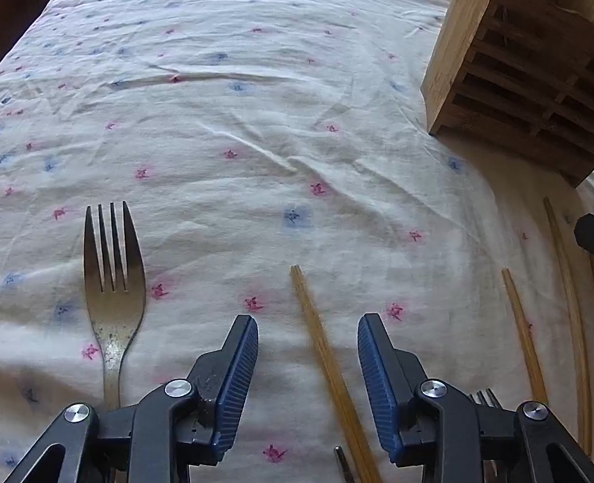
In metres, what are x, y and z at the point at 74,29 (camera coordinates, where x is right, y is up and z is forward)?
(-0.209, 0.195, 0.233)

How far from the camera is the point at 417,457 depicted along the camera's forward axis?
0.06 m

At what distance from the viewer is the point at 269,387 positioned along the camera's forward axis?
0.395ft

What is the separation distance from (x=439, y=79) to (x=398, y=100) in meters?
0.03

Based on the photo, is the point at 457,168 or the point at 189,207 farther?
the point at 457,168

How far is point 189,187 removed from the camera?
0.522 feet

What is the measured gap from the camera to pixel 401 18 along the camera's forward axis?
29.7cm

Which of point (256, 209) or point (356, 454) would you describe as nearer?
point (356, 454)

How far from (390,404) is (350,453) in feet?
0.18

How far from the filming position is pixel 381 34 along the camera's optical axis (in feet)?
0.88

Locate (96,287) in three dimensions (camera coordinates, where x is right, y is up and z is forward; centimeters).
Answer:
(-8.4, -1.9, 12.8)

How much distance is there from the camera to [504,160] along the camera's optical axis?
0.20 m

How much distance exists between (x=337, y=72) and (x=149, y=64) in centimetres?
13.2

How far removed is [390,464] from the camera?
0.11m

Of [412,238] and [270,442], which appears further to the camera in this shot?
[412,238]

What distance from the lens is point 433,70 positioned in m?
0.21

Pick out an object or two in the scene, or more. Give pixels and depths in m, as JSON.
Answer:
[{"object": "fork", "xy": [113, 294], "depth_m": 0.128}, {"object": "wooden utensil rack", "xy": [543, 50], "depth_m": 0.134}]

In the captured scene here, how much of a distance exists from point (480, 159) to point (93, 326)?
231mm
